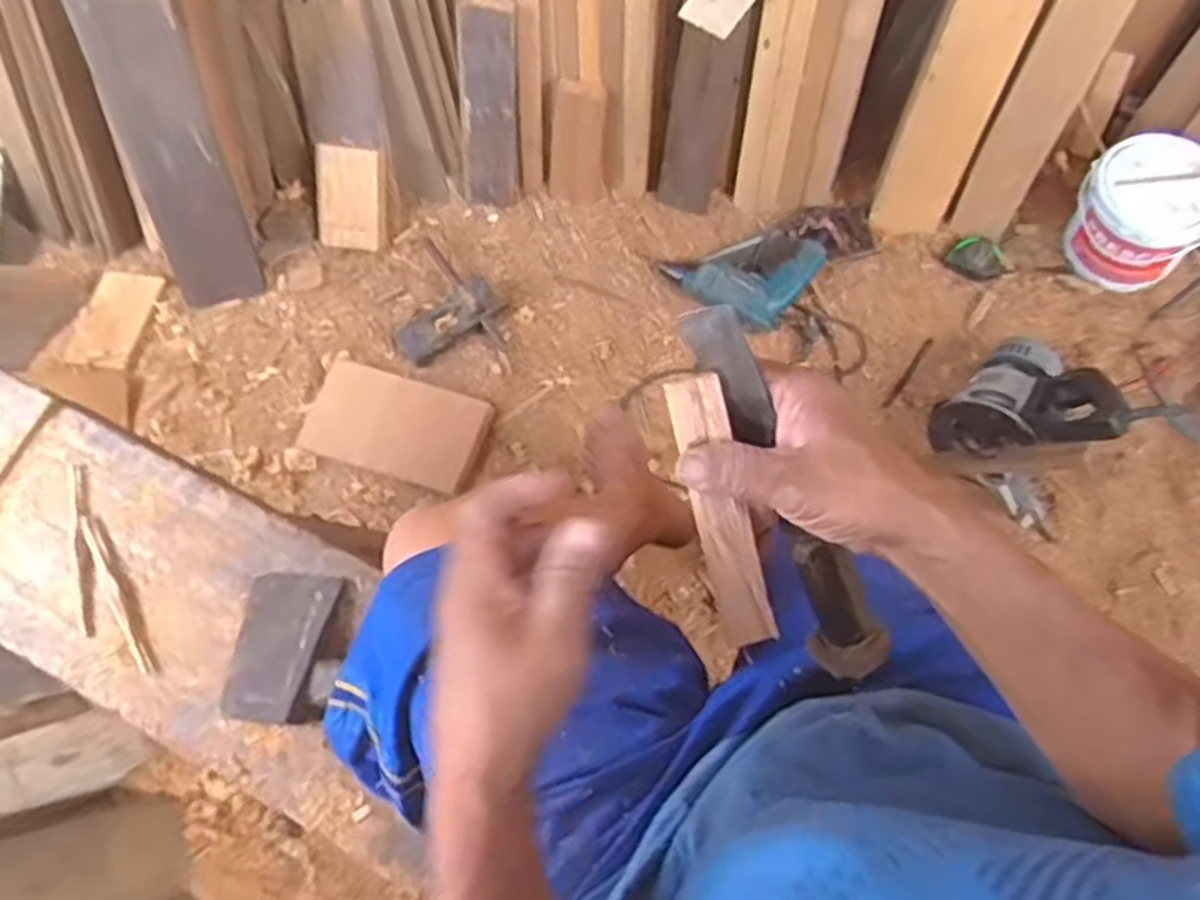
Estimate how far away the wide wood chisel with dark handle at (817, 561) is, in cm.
48.8
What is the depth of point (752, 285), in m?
1.375
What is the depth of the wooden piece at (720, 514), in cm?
47.0
